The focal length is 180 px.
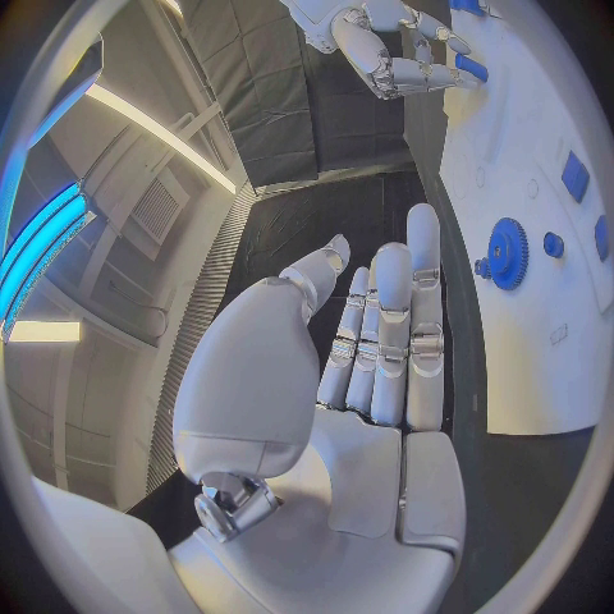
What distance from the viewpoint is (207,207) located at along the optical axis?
162.2cm

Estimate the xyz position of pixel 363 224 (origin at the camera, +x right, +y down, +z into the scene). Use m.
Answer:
(0.275, -0.347, 0.834)

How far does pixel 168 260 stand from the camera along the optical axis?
4.646ft

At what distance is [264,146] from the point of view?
973 mm

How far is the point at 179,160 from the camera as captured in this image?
4.560 feet

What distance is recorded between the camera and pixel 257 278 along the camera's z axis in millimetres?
974

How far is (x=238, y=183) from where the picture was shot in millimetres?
1655

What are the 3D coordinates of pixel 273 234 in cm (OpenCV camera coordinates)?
(-23.8, -38.0, 106.3)

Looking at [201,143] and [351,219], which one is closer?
[351,219]

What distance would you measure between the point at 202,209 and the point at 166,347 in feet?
4.178

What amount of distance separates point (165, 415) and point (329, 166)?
1.805m

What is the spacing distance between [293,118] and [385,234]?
78.5 centimetres

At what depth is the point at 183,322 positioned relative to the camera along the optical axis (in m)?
1.118

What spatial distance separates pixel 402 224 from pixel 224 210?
1.566 metres

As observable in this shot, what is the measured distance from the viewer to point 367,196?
900 millimetres

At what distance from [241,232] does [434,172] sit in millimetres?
1266

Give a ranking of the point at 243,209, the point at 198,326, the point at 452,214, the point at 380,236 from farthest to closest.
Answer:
the point at 243,209
the point at 198,326
the point at 380,236
the point at 452,214

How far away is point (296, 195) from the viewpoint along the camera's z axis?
1145mm

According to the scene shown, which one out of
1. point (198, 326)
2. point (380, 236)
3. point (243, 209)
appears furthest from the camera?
point (243, 209)

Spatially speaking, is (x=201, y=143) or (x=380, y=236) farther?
(x=201, y=143)

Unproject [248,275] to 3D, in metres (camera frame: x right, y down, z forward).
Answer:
(-0.371, -0.160, 1.007)

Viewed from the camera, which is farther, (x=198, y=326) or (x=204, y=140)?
(x=204, y=140)

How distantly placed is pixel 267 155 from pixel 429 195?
1.112m
